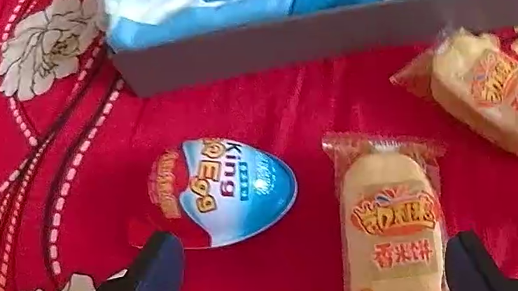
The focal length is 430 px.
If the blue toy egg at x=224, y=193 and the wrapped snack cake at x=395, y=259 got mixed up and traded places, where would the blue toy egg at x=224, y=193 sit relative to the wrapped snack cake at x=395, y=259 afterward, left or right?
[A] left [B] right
B
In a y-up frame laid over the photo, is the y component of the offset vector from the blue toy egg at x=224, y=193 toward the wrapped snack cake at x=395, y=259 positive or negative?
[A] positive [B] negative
B
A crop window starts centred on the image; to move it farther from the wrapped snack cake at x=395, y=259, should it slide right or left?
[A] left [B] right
A
